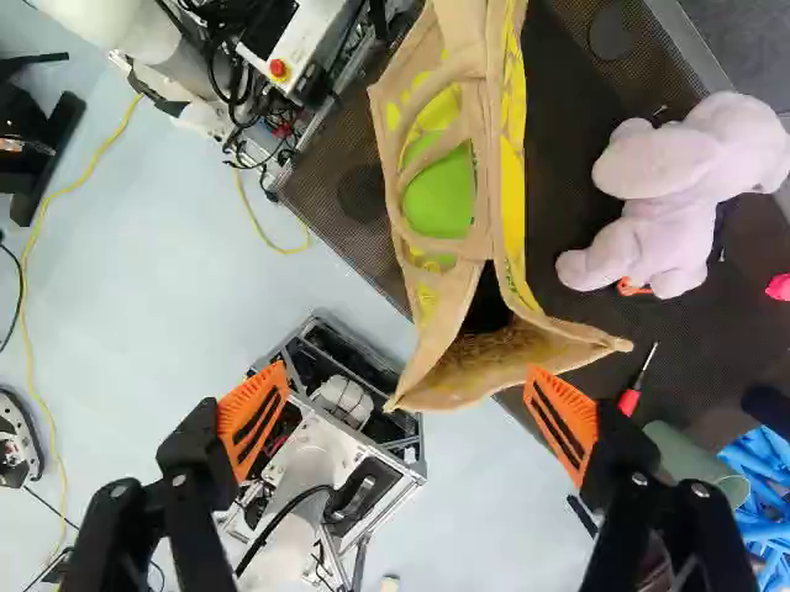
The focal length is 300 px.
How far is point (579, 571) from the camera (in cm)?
163.0
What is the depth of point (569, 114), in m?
0.473
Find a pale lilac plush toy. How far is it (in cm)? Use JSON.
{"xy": [670, 172], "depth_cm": 35.6}
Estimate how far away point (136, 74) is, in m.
0.552
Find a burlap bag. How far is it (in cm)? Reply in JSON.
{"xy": [470, 104], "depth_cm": 24.7}
